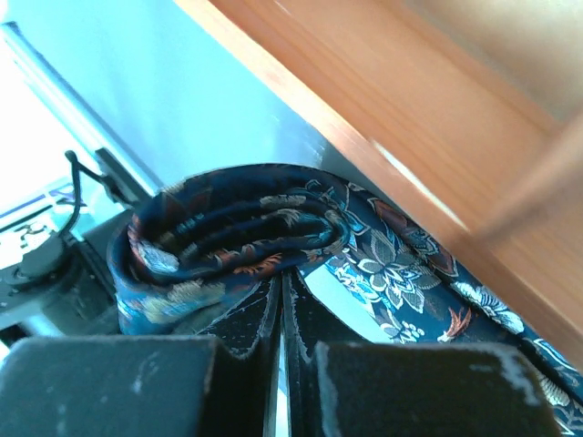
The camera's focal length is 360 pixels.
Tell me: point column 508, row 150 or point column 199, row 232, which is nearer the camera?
It looks like point column 508, row 150 is nearer.

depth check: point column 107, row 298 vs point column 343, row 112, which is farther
Point column 107, row 298, I'd say.

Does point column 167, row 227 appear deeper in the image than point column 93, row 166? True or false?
false

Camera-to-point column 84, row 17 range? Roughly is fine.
The camera is 23 cm from point column 84, row 17.

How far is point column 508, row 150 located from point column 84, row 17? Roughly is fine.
Looks like 27 cm.

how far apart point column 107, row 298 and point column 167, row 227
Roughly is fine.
Straight line: 24 cm.

